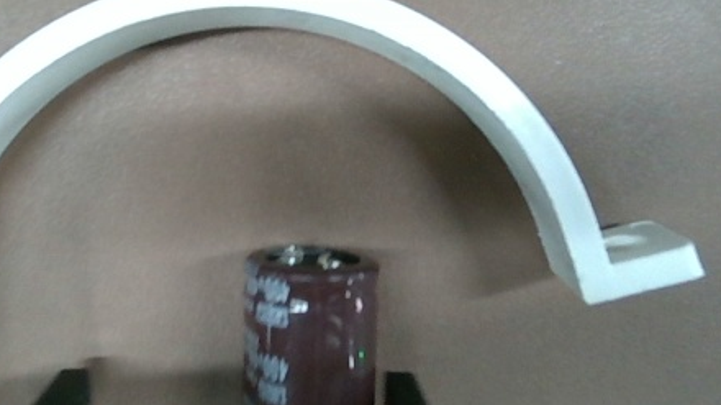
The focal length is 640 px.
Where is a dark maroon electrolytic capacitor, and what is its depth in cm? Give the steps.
Location: (308, 394)
Edges: (243, 398), (372, 402)
Size in pixels = √((372 − 243)² + (402 − 398)²) = 129 px
Actual size ≈ 2.7 cm
Distance = focal length × actual size / size in pixels = 640 × 2.7 / 129 = 13.4 cm
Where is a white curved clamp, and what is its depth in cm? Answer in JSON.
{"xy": [236, 9], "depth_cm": 12.9}
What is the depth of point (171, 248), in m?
0.155
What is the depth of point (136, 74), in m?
0.151
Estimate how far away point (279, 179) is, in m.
0.153
